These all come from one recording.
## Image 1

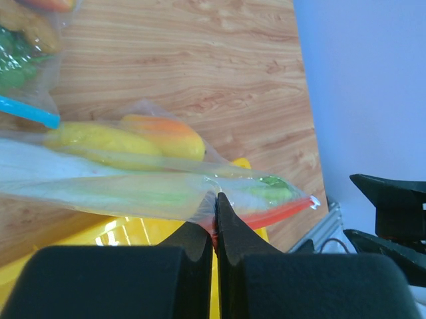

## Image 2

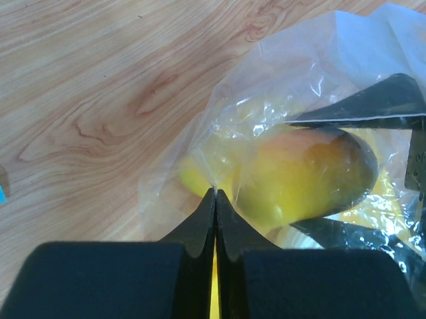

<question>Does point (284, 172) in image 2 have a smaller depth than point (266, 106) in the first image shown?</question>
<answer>Yes.</answer>
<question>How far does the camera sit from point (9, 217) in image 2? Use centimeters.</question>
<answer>Approx. 16.9 centimeters.</answer>
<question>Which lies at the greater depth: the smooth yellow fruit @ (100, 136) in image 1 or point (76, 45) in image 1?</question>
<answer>Point (76, 45) in image 1.</answer>
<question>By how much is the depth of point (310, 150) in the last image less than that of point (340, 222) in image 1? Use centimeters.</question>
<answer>67.3 centimeters.</answer>
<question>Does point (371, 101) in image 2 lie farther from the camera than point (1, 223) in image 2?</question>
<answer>No.</answer>
